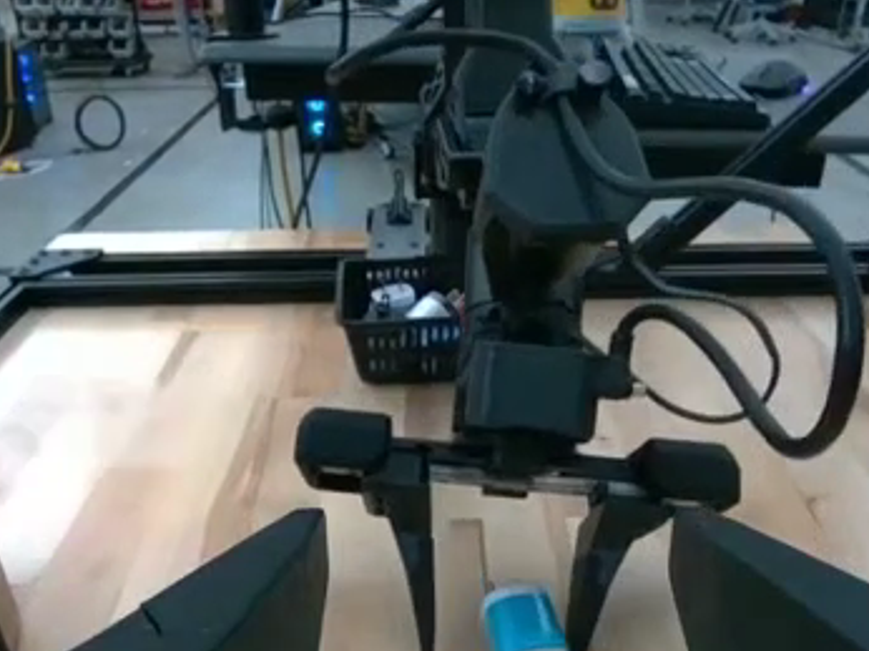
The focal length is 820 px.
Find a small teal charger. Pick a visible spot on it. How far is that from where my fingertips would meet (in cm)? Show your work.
Where the fingertips would meet: pixel (507, 537), depth ≈ 11.0 cm
Small teal charger: pixel (528, 642), depth ≈ 31.9 cm
Ahead = object depth - fingertip depth = 31.9 - 11.0 = 20.9 cm
Right of the fingertips ≈ 2.8 cm
Down from the fingertips ≈ 7.8 cm
Distance = sqrt(ahead^2 + right^2 + down^2) = sqrt(20.9^2 + 2.8^2 + 7.8^2) = 22.5 cm
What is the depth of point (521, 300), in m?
0.348
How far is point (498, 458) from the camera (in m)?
0.325
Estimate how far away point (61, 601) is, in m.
0.380
